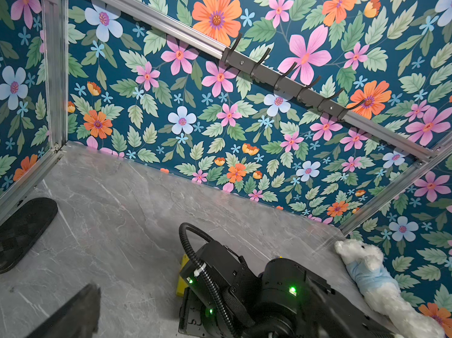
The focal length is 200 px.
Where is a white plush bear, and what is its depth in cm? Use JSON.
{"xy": [420, 329], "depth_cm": 51.7}
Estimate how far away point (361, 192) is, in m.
0.807
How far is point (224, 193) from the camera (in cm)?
77.5
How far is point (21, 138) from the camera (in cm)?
51.1
